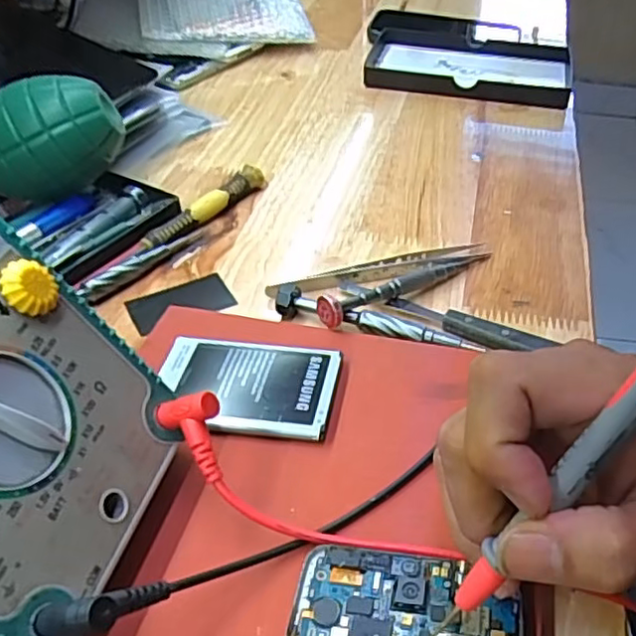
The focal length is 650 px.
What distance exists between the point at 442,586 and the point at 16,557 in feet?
0.432

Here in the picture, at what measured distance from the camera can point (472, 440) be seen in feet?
0.554

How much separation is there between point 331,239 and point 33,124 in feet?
0.548

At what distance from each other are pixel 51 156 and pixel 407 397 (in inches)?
9.37

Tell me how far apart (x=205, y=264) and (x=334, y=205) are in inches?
3.72

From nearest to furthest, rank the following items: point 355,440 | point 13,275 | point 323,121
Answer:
1. point 13,275
2. point 355,440
3. point 323,121

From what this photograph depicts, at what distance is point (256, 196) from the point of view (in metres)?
0.442

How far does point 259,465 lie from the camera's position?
270 mm

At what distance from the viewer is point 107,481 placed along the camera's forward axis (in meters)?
0.224

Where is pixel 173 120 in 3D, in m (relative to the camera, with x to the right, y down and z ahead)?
(-0.099, -0.139, 0.498)

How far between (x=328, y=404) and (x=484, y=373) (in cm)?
12.0

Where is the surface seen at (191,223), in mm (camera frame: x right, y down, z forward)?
(-73, -55, 409)

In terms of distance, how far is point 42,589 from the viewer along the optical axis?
19.6cm

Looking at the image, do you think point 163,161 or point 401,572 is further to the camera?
point 163,161

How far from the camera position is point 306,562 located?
0.227 meters

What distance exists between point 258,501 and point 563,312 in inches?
7.73

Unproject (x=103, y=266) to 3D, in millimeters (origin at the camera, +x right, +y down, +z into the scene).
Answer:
(-111, -26, 371)

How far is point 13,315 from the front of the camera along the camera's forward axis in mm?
215

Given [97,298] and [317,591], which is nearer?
[317,591]

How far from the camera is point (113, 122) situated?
39.7 cm

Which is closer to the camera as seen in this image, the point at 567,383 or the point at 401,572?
the point at 567,383

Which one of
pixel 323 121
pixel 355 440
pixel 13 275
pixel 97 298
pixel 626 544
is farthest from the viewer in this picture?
pixel 323 121

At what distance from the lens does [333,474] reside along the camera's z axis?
0.260 meters
